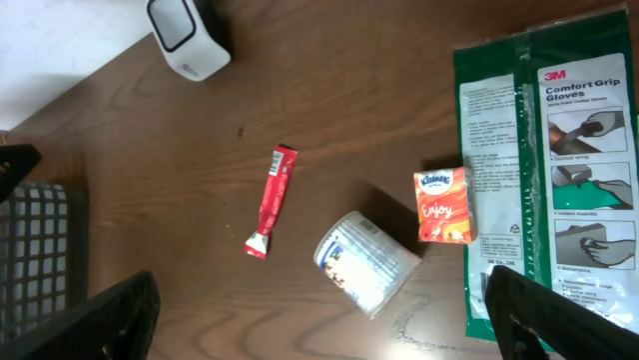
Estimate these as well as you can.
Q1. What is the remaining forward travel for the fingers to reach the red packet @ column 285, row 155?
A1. 0.347 metres

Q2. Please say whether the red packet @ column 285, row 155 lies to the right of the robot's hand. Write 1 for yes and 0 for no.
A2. 0

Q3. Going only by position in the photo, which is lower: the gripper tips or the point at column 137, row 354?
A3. the point at column 137, row 354

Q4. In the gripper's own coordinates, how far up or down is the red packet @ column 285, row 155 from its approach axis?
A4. down by 0.085 metres

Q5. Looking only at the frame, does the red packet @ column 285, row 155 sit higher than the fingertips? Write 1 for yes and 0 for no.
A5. 1

